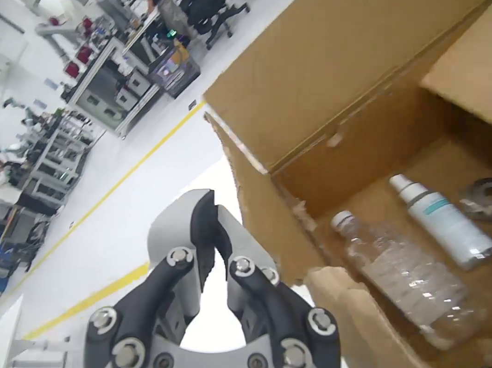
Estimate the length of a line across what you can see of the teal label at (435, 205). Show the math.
Actual size ≈ 3.1 cm
Opposite edges: (423, 212), (447, 200)
Size in pixels = √((447 − 423)² + (212 − 200)²) = 27 px
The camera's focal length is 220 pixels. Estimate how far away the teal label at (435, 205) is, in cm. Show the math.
Depth = focal length × actual size ÷ size in pixels = 220 × 3.1 ÷ 27 = 25.3 cm
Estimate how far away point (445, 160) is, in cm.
28.3
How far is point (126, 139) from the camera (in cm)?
332.4
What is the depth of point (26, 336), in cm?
287.4
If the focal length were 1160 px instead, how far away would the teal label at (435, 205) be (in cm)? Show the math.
Depth = focal length × actual size ÷ size in pixels = 1160 × 3.1 ÷ 27 = 133.2 cm
